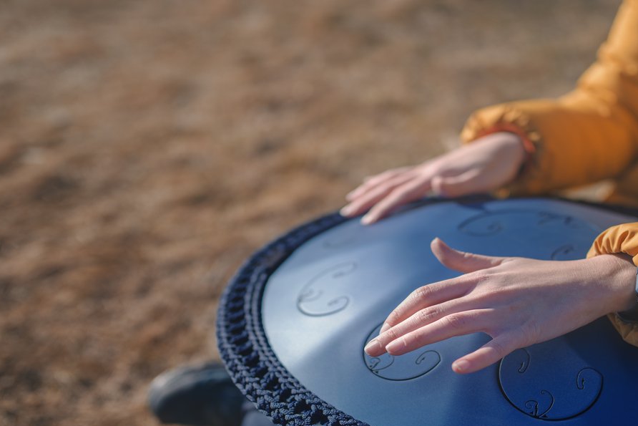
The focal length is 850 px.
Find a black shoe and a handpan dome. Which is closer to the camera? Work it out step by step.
Black shoe: at (196, 397), depth: about 99.8 cm
Handpan dome: at (506, 404), depth: about 66.3 cm
Comparison: 66.3 < 99.8
Answer: handpan dome
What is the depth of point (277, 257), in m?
0.877
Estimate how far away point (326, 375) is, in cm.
71.6
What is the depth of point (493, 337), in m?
0.661
